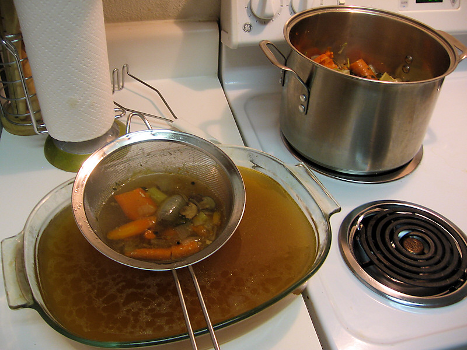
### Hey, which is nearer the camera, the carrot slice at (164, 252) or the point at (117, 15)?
the carrot slice at (164, 252)

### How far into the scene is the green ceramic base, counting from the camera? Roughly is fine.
79cm

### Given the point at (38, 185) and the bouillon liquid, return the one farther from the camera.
the point at (38, 185)

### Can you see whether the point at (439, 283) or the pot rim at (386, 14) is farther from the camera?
the pot rim at (386, 14)

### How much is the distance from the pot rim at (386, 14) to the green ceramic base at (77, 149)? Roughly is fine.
49cm

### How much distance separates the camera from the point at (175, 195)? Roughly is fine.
73cm

